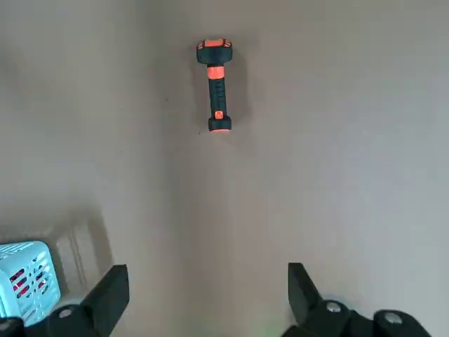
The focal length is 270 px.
Which direction, up or down in its own view, must the hand go to point right at the black-and-orange barcode scanner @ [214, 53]? Answer in a sentence.
=> Nudge it up.
What advance is still needed to bring the fingertips level with the black-and-orange barcode scanner? Answer in a sentence.
=> I'd say 36.9 cm.
